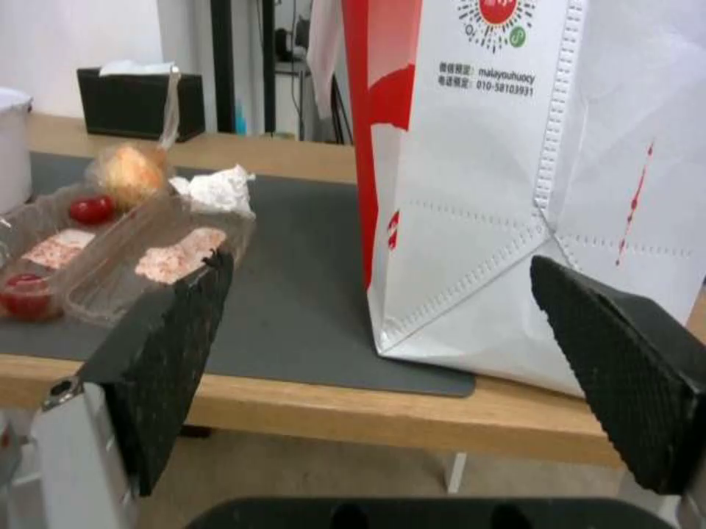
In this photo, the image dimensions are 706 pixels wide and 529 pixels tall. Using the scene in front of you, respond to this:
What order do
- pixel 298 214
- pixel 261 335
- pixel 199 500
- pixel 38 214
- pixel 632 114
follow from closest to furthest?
pixel 632 114 → pixel 261 335 → pixel 38 214 → pixel 298 214 → pixel 199 500

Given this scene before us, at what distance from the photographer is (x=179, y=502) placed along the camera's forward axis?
40.02 inches

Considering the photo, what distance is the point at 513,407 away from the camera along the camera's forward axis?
0.256m

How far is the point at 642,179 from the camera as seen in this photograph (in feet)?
0.719

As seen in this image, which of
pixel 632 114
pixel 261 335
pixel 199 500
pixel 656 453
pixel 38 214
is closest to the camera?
pixel 656 453

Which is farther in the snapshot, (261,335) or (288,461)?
(288,461)

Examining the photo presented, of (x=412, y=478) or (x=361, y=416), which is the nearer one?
(x=361, y=416)

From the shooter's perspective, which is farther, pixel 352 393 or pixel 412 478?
pixel 412 478

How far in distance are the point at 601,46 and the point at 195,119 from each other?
2.647ft

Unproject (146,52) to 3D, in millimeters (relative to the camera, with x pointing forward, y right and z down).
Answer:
(863, -502, -383)

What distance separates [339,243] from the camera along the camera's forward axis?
434 millimetres

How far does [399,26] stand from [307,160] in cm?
50.1

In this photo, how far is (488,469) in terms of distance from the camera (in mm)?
1170

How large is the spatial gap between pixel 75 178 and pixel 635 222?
67.6 centimetres

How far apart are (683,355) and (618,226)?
184 mm

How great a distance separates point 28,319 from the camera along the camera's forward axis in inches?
11.31

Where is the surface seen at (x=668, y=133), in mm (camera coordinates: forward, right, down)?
(211, 184, -58)

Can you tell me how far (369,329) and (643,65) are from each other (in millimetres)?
223

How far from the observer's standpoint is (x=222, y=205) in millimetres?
463

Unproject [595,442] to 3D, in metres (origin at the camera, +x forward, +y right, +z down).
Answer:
(0.244, 0.164, 0.092)

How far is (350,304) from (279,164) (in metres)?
0.399

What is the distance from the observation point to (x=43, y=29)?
84.9 centimetres

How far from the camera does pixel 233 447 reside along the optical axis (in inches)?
45.10
